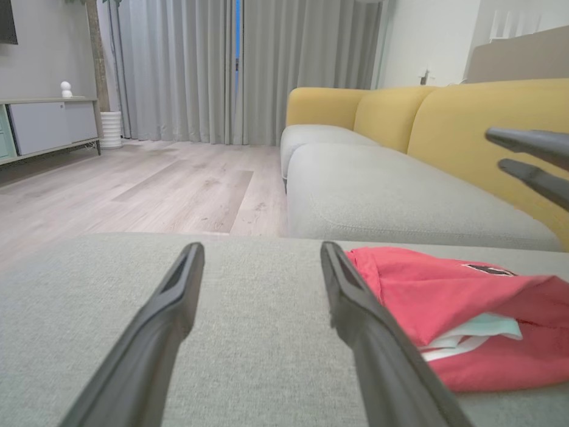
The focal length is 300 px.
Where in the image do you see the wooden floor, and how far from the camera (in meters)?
<126, 190>, 1.7 m
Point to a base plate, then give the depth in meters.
Not found
